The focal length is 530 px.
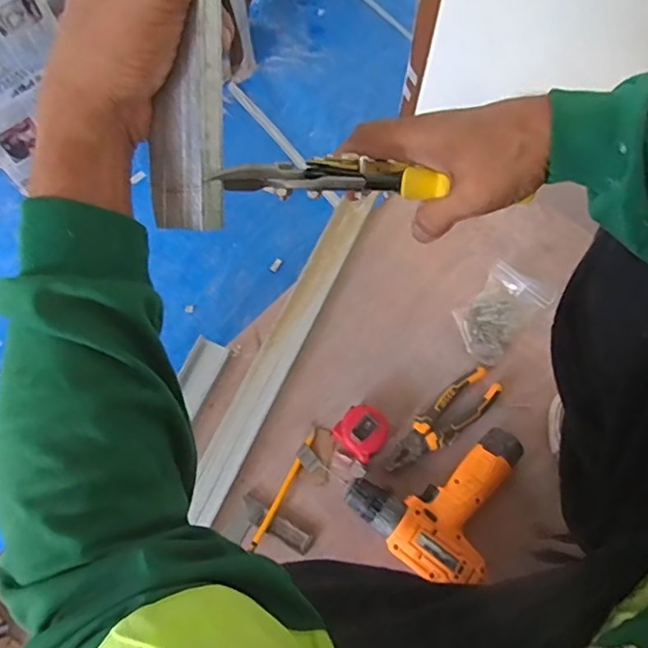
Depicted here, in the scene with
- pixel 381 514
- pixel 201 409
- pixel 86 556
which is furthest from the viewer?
pixel 201 409

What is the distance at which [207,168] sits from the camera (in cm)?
29.8

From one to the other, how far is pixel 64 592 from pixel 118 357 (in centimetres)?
11.0

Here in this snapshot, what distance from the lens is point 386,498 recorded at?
0.65 metres

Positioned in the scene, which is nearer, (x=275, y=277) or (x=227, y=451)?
(x=227, y=451)

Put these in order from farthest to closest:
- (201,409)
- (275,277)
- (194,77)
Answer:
(275,277) > (201,409) > (194,77)

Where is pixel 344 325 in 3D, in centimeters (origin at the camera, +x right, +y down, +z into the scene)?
(3.0, 0.2, 78.7)

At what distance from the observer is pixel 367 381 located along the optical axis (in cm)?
74.8

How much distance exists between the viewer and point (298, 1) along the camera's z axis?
2026 mm

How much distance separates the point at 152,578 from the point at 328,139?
176.5 cm

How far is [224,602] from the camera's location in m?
0.24

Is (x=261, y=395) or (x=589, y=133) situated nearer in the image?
(x=589, y=133)

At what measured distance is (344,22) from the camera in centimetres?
202.2

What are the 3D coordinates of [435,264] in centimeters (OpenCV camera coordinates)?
(17.0, -9.1, 81.3)

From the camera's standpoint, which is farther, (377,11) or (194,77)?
(377,11)

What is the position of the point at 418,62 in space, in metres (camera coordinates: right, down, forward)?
(0.193, -0.538, 1.094)

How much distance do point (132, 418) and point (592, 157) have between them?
0.32 m

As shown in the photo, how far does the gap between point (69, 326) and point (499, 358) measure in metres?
0.62

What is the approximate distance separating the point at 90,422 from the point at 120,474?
0.03 metres

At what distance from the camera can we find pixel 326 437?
71.6 cm

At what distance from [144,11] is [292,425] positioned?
54.9cm

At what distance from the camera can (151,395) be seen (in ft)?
0.96

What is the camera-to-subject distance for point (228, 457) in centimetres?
68.8
